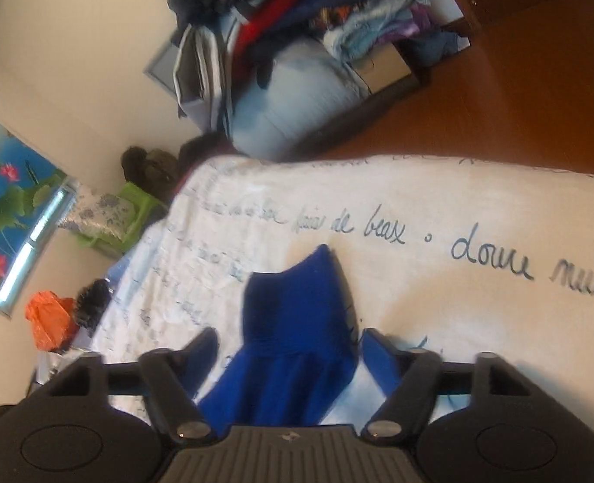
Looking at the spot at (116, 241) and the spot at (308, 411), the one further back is the spot at (116, 241).
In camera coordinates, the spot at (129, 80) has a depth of 1.9 m.
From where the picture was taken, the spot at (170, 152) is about 2.4 m away.
